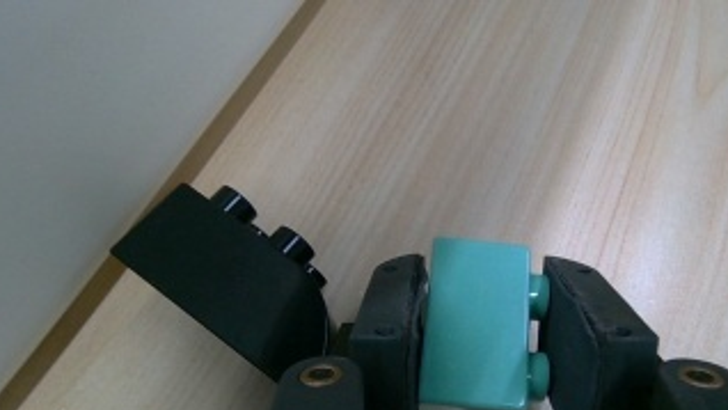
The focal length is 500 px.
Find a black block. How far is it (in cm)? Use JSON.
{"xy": [225, 276], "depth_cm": 9.2}
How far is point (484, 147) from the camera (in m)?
0.142
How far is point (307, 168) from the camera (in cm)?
13.7
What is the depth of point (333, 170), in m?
0.137
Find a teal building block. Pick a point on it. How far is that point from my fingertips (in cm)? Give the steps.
Where the fingertips would meet: pixel (483, 308), depth ≈ 11.4 cm
Teal building block: pixel (477, 321), depth ≈ 8.2 cm
Forward = object depth - fingertip depth = 8.2 - 11.4 = -3.2 cm
Right of the fingertips ≈ -0.4 cm
Down from the fingertips ≈ 0.0 cm
Straight-line distance = √(forward² + right² + down²) = √((-3.2)² + (-0.4)² + 0.0²) = 3.2 cm
